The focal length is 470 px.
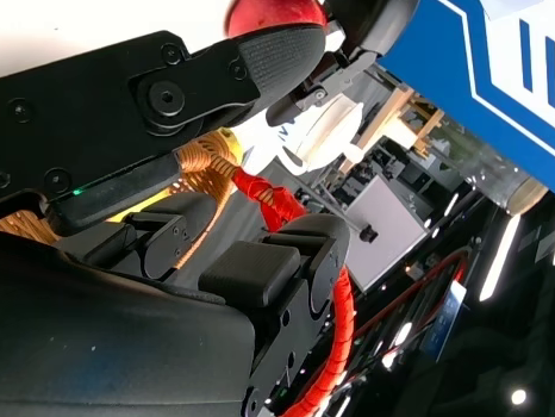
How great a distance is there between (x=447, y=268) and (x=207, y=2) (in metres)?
5.386

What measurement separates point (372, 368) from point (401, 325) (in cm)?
69.4

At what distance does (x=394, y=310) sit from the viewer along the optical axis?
18.708ft

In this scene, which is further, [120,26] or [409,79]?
[409,79]

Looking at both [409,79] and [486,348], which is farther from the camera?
[486,348]

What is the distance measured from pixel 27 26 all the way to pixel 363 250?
5.520ft

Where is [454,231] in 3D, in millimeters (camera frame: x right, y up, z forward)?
(2186, -286, 5920)

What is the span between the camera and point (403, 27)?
0.378 m

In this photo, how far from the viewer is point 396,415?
4.457 meters

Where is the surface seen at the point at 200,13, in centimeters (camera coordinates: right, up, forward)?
(-5.6, 14.1, 33.3)

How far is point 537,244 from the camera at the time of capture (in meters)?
4.574

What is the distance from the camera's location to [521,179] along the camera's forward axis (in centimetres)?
148.6

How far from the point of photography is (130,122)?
79 millimetres

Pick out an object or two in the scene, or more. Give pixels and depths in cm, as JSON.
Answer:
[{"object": "apple", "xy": [272, 8], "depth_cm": 35.2}]

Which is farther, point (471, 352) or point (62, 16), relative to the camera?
point (471, 352)

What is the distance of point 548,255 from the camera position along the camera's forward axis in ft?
14.053

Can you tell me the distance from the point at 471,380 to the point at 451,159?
2921 mm

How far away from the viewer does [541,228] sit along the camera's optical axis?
4.728 meters
